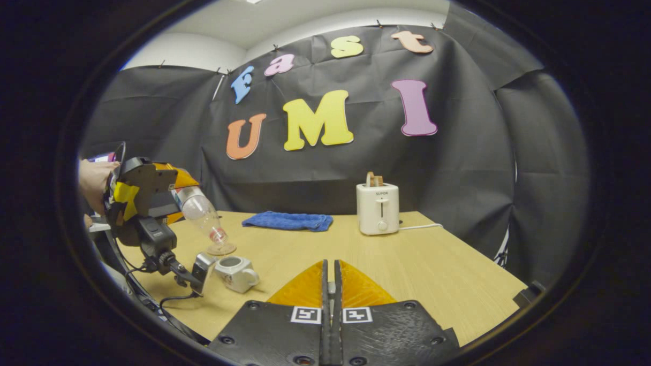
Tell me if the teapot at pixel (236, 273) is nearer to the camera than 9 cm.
No
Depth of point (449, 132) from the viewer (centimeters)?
Approximately 52 cm
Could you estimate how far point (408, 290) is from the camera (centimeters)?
Approximately 19 cm
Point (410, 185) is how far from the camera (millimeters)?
Approximately 641 mm
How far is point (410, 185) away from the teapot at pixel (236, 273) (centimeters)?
Approximately 67 cm
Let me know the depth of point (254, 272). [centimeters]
Approximately 22 cm
